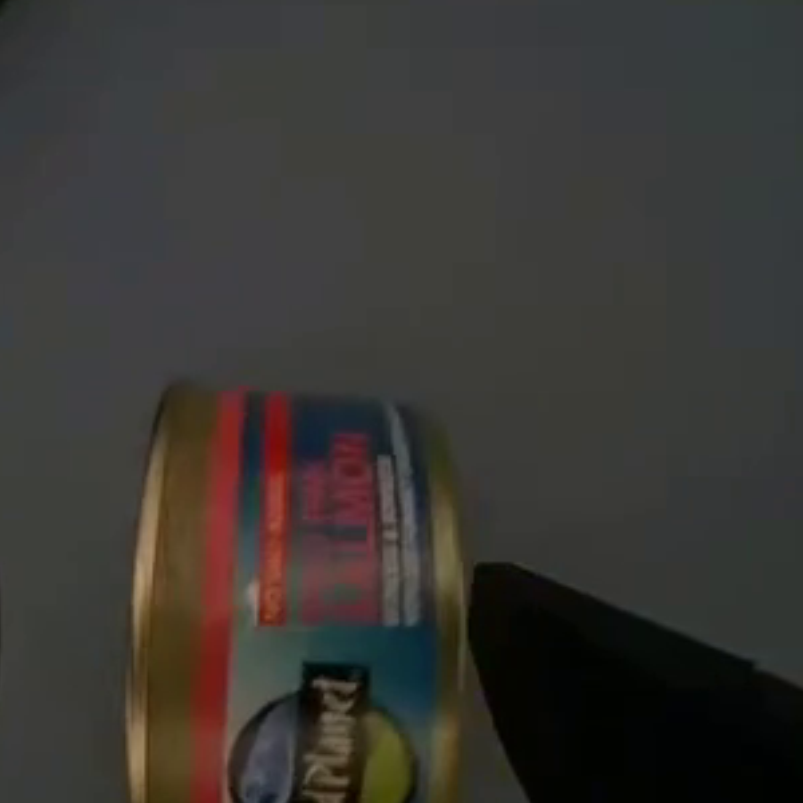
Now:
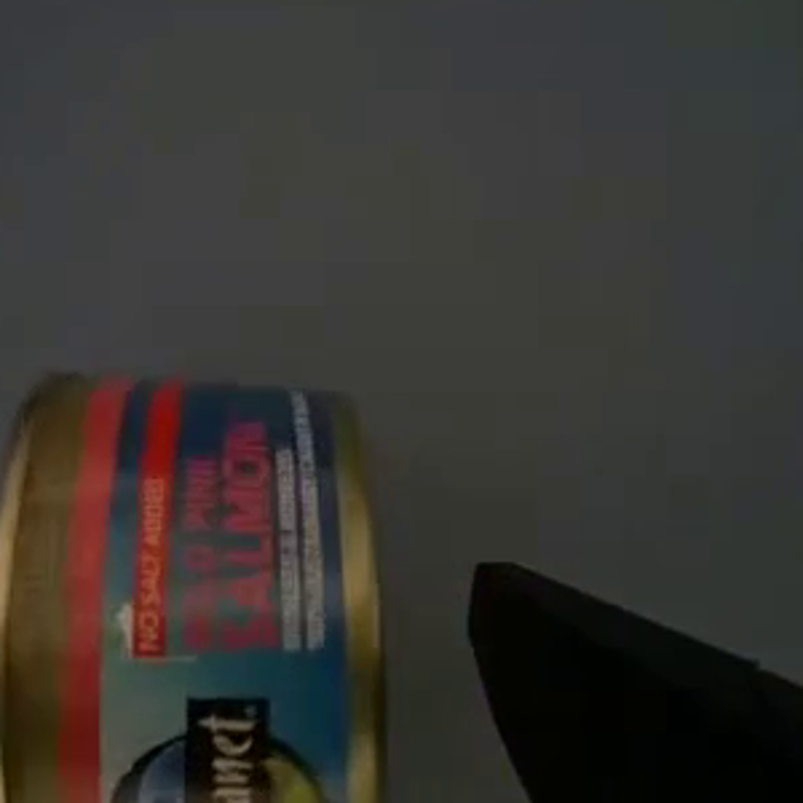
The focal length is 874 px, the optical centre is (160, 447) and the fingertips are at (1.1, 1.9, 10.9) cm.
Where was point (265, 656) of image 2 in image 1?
[369, 630]
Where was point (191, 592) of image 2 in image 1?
[308, 574]
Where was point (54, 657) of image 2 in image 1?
[193, 623]
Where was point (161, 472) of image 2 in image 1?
[280, 471]
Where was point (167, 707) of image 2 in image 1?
[285, 669]
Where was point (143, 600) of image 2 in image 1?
[267, 579]
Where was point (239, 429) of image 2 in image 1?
[344, 437]
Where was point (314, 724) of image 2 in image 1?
[407, 687]
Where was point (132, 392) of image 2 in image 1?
[248, 402]
